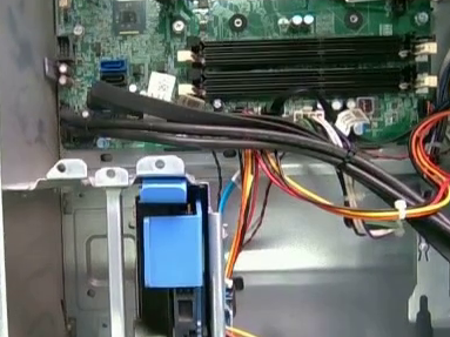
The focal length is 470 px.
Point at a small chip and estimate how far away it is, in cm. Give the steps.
Position in the image: (131, 13)
Edge pixels: (129, 0), (129, 34)
Size in pixels = 34 - 0 = 34 px
Real size ≈ 2.2 cm
Depth = focal length * real size / size in pixels = 470 * 2.2 / 34 = 30.4 cm
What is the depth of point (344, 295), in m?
0.325
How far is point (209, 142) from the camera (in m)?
0.236
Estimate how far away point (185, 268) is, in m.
0.170
